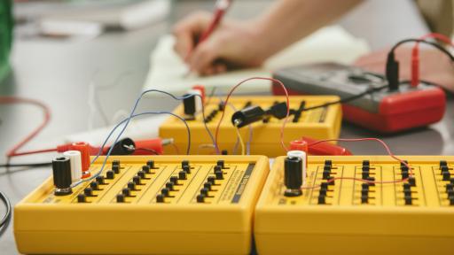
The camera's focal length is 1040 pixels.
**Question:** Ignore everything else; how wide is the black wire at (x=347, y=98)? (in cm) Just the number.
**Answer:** 0.3

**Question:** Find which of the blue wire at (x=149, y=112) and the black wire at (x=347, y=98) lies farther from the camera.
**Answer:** black wire

